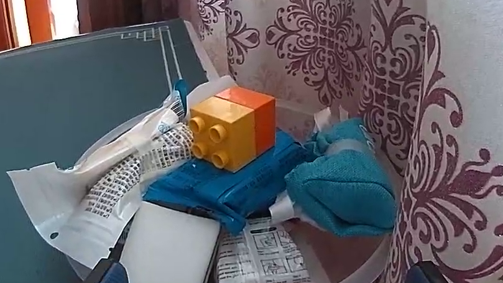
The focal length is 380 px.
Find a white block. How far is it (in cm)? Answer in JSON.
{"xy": [174, 258], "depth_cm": 18.4}
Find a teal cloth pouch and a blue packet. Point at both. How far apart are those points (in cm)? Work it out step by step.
Teal cloth pouch: at (339, 190), depth ≈ 20.2 cm
Blue packet: at (227, 185), depth ≈ 20.1 cm
Offset in the image plane ≈ 5.9 cm
Depth offset = 20.2 - 20.1 = 0.1 cm
Distance = sqrt(offset in the image plane^2 + depth offset^2) = sqrt(5.9^2 + 0.1^2) = 5.9 cm
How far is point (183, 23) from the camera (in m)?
0.65
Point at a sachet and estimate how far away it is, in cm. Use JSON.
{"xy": [258, 270], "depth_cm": 19.3}
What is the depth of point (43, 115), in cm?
38.5
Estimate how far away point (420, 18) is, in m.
0.21
